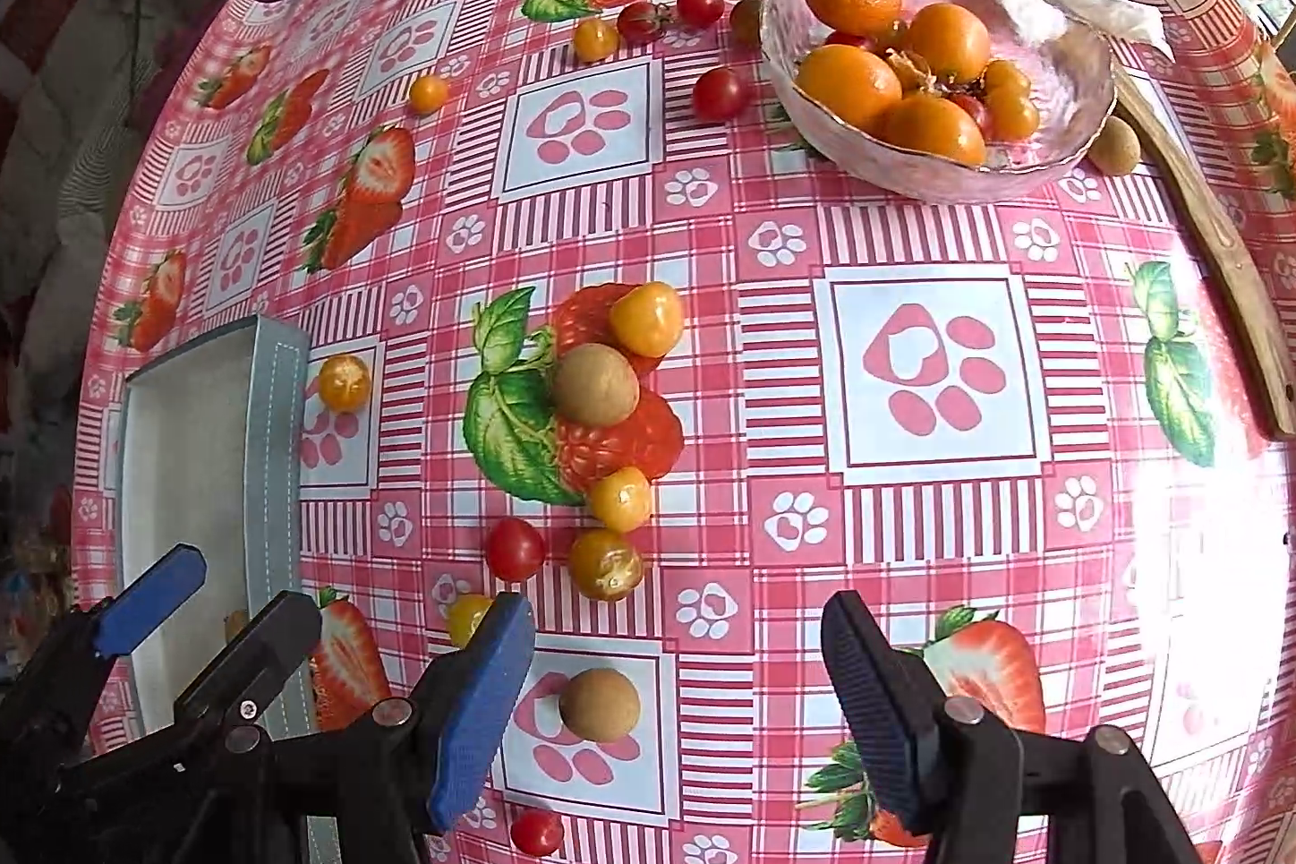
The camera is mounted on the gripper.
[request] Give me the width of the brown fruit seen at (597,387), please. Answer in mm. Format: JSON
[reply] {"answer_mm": 27}
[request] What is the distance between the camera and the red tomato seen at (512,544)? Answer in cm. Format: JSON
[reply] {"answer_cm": 17}
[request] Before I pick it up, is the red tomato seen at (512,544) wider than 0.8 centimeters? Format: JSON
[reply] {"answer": true}
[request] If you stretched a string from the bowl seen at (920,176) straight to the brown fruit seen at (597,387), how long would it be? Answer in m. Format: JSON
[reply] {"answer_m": 0.12}
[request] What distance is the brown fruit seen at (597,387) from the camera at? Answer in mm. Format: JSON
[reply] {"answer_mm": 166}
